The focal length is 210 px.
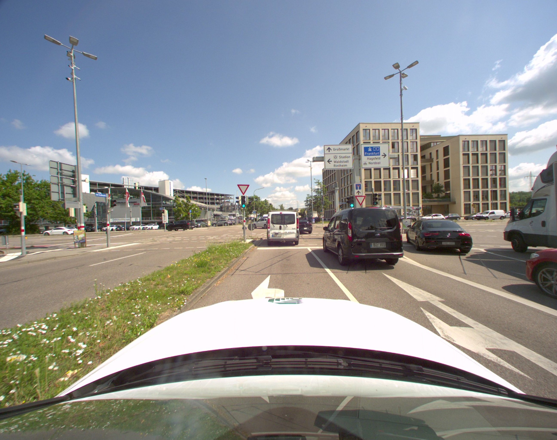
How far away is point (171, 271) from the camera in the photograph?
555cm

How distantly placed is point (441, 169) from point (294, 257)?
253 ft

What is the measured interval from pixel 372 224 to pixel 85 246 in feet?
62.8

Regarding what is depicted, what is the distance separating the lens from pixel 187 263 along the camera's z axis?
22.0 feet

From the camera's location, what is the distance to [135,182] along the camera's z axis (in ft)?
79.1

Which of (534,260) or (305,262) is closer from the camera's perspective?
(534,260)

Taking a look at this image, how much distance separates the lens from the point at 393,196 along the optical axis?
187 ft

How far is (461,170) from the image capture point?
192 ft

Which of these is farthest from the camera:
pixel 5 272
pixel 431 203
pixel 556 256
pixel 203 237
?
pixel 431 203

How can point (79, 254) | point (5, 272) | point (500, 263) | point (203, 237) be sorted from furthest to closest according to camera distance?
point (203, 237)
point (79, 254)
point (5, 272)
point (500, 263)

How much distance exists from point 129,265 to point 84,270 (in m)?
1.20

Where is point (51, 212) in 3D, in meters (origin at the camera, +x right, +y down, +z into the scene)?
(-44.88, -1.18, 40.49)

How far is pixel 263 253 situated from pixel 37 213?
5601 centimetres

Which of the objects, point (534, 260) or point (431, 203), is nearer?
point (534, 260)

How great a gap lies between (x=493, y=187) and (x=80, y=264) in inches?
2884

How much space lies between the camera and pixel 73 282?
5.37 metres

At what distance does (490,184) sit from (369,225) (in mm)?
77520

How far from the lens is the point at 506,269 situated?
580cm

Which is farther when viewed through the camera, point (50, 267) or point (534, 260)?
point (50, 267)

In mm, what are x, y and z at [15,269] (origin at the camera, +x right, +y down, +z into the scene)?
(-9556, 1795, 7456)

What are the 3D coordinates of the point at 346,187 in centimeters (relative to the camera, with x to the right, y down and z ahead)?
(2083, -996, 6800)

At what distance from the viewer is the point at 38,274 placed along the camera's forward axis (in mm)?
6572

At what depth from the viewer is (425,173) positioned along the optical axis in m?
71.9
